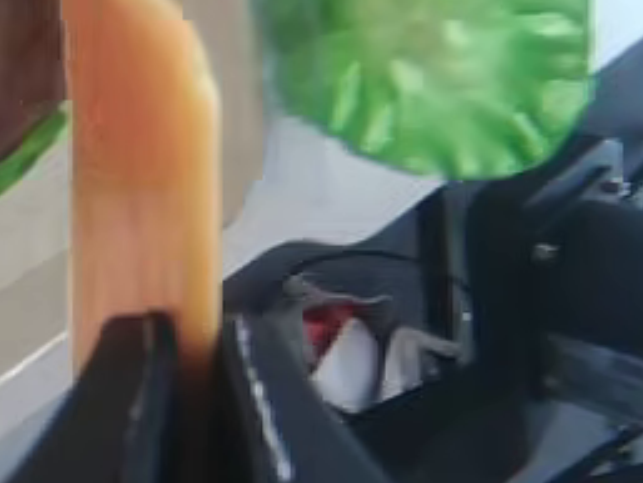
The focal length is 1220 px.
When the spot at pixel (x=6, y=41) and the spot at pixel (x=141, y=391) are compared by distance to the camera, the closer is the spot at pixel (x=141, y=391).
From where the picture was taken, the spot at pixel (x=238, y=439) is about 9.6 cm away.
Taking depth into account, the spot at pixel (x=238, y=439) and the spot at pixel (x=233, y=351) are 1.3 cm apart.
The camera sees the spot at pixel (x=399, y=201) at a depth of 51.0 cm.
